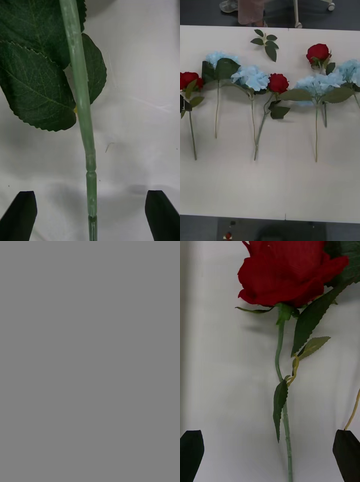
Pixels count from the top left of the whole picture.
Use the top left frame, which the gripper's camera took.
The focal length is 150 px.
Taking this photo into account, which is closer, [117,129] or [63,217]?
[117,129]

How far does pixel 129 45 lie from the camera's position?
8.1cm

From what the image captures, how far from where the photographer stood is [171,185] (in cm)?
10.2

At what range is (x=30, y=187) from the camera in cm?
11.9

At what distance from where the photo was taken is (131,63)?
84 millimetres

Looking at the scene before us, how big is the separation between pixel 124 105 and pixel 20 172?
0.093 m

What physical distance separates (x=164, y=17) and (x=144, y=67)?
0.025 meters

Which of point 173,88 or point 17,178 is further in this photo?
point 17,178

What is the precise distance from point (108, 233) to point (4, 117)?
0.120 metres

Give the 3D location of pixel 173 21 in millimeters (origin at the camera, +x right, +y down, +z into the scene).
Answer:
(42, -50, 76)

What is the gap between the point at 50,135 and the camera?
0.341 feet

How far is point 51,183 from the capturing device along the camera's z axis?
0.378 feet

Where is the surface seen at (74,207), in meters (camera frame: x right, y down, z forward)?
(-0.012, 0.070, 0.120)

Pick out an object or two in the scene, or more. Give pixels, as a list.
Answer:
- stem (83, 112)

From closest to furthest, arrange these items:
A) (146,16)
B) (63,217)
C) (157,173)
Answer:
(146,16) → (157,173) → (63,217)

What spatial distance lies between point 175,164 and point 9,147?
0.115 meters

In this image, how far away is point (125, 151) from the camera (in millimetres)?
99

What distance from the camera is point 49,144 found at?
0.340ft
